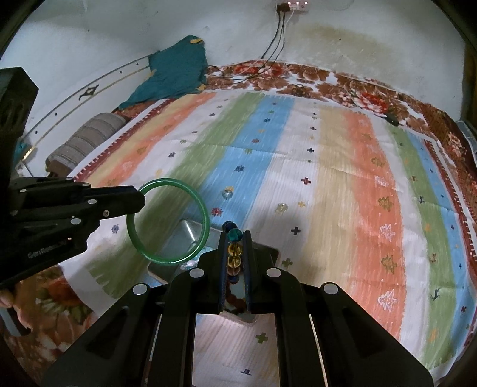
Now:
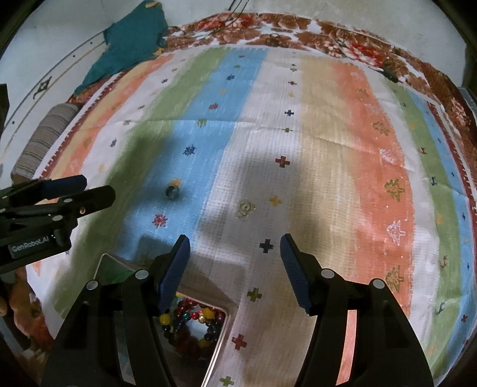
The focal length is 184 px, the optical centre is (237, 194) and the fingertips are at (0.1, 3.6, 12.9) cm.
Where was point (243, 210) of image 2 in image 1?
[280, 208]
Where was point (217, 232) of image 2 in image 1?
[261, 221]
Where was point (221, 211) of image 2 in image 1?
[264, 208]
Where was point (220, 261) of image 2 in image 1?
[263, 239]
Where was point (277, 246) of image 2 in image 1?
[303, 231]
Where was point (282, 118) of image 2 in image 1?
[306, 154]
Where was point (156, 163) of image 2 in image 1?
[212, 174]
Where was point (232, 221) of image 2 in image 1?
[272, 215]
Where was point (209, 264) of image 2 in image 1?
[255, 240]
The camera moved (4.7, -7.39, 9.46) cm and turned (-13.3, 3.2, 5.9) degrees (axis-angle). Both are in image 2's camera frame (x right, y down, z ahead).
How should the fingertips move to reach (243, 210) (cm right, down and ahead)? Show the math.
Match in image 1: (280, 208)
Lens distortion: small
Without the rotation = (280, 208) rotated by (13.3, -3.2, -5.9) degrees = (269, 161)
Shift in y = 161 - 210 = -49 px
Pixels from centre = 161 - 194 = -33 px
Depth = (focal length * move down - pixels from centre * move ahead) / shift = (184 * (-7.39) - (-33) * 9.46) / (-49) = (-1359.76 - (-312.18)) / (-49) = -1047.58 / (-49) = 21.4 cm
Right of the camera = (x - centre x) * depth / focal length = (243 - 237) * 21.4 / 184 = 0.7 cm
Down from the camera = (y - centre y) * depth / focal length = (210 - 194) * 21.4 / 184 = 1.9 cm
Offset = (right, down, depth) - fingertips = (0.7, 1.9, 21.4) - (0.1, 3.6, 12.9) = (0.6, -1.7, 8.5) cm
Would the fingertips close on that exact spot? no
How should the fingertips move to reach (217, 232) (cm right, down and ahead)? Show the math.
Match in image 1: (261, 221)
Lens distortion: small
Without the rotation = (261, 221) rotated by (13.3, -3.2, -5.9) degrees = (251, 176)
Shift in y = 176 - 232 = -56 px
Pixels from centre = 176 - 194 = -18 px
Depth = (focal length * move down - pixels from centre * move ahead) / shift = (184 * (-7.39) - (-18) * 9.46) / (-56) = (-1359.76 - (-170.28)) / (-56) = -1189.48 / (-56) = 21.2 cm
Right of the camera = (x - centre x) * depth / focal length = (217 - 237) * 21.2 / 184 = -2.3 cm
Down from the camera = (y - centre y) * depth / focal length = (232 - 194) * 21.2 / 184 = 4.4 cm
Offset = (right, down, depth) - fingertips = (-2.3, 4.4, 21.2) - (0.1, 3.6, 12.9) = (-2.4, 0.8, 8.3) cm
Would the fingertips close on that exact spot? no
